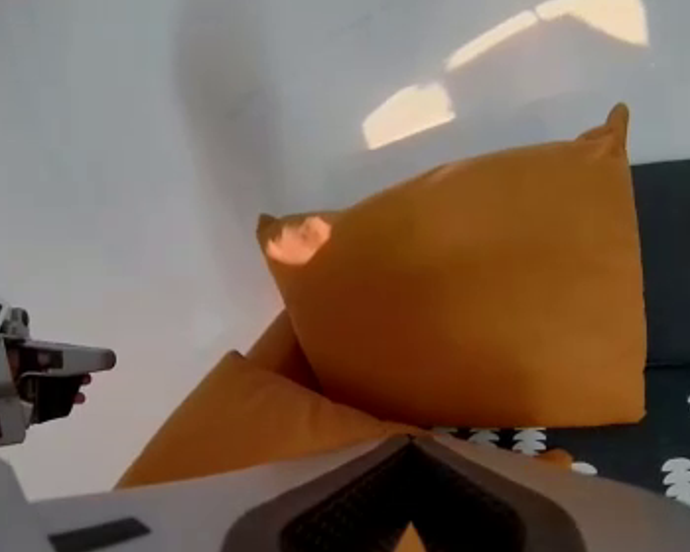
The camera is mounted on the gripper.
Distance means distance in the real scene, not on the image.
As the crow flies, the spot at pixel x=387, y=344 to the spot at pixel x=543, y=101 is 37.4 centimeters.
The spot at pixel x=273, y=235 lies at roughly 44.0 centimeters from the camera.
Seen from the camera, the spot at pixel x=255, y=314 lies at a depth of 93.8 centimeters.
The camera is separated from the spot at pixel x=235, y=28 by 43.9 centimeters.
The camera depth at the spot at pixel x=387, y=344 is 36.1 centimeters.
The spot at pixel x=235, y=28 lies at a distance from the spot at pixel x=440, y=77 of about 37.1 centimeters.
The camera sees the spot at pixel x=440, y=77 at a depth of 34.7 centimeters.
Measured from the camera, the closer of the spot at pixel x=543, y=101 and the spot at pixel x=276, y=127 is the spot at pixel x=543, y=101.
